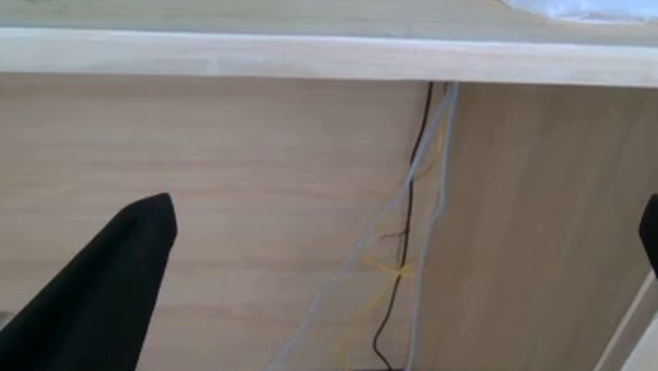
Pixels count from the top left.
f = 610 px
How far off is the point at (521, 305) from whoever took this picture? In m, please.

Approximately 0.597 m.

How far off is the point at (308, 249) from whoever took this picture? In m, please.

Approximately 1.022 m.

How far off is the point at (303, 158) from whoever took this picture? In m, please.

Approximately 0.910 m.

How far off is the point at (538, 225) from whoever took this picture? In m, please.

Approximately 0.558 m.

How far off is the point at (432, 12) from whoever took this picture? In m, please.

Approximately 0.264 m.

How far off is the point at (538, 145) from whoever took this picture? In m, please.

Approximately 0.562 m.

